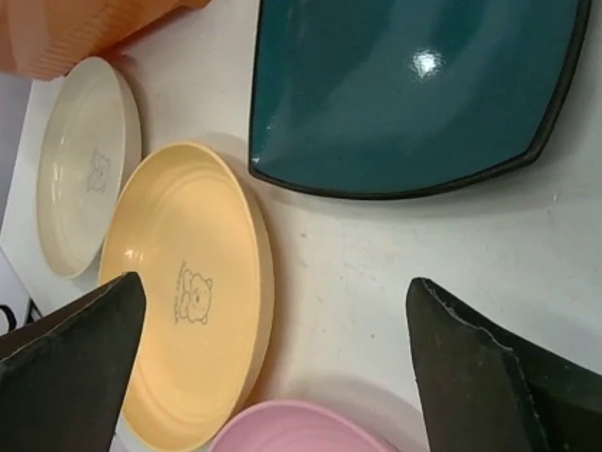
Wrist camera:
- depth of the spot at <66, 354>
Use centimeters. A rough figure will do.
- 10 cm.
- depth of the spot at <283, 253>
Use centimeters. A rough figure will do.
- 32 cm.
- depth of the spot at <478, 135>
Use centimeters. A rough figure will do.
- 22 cm.
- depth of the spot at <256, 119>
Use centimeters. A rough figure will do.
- 32 cm.
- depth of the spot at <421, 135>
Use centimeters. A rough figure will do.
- 24 cm.
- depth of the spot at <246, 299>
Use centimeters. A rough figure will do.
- 34 cm.
